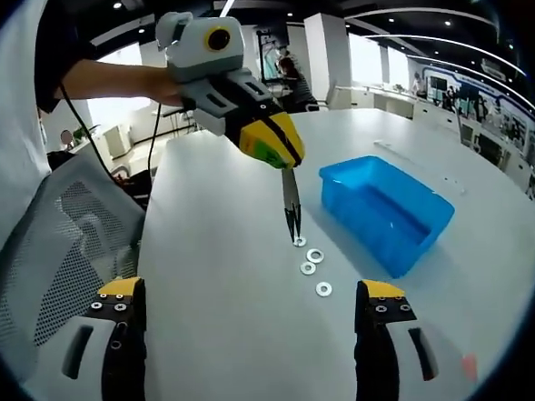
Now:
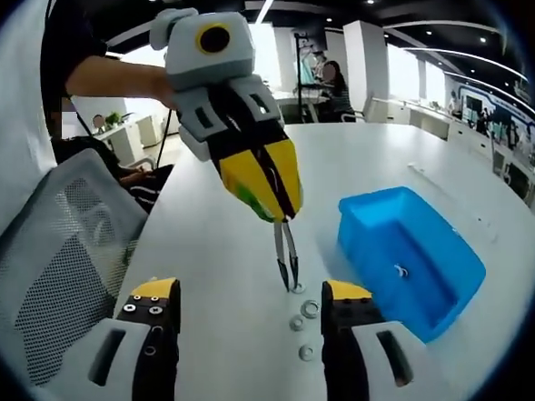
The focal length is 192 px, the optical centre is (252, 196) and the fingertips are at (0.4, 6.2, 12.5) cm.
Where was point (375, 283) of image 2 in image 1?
[361, 231]
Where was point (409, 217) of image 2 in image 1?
[379, 180]
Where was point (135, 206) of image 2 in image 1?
[133, 204]
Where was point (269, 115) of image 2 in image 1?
[265, 96]
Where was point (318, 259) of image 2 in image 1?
[310, 218]
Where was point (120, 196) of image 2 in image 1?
[117, 196]
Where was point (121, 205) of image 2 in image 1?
[119, 205]
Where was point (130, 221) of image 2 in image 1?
[129, 219]
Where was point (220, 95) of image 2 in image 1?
[222, 84]
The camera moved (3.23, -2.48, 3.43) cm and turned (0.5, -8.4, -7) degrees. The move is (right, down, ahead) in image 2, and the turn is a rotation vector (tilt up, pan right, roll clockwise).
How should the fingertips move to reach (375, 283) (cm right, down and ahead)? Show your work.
In image 1: (361, 231)
Lens distortion: too large to triangulate
Depth by eye ≈ 13.3 cm
Right of the camera ≈ 11.0 cm
Down from the camera ≈ 7.8 cm
Offset = (right, down, depth) − fingertips = (11.0, 7.8, 13.3) − (0.4, 6.2, 12.5) = (10.6, 1.6, 0.8) cm
If I closed now, would that point be between the fingertips? no
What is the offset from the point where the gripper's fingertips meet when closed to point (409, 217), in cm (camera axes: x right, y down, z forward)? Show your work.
In image 1: (379, 180)
Lens distortion: too large to triangulate
Depth by eye ≈ 19.1 cm
Right of the camera ≈ 20.7 cm
Down from the camera ≈ 2.8 cm
Offset = (right, down, depth) − fingertips = (20.7, 2.8, 19.1) − (0.4, 6.2, 12.5) = (20.3, -3.4, 6.6) cm
If I closed now, would that point be between the fingertips? no
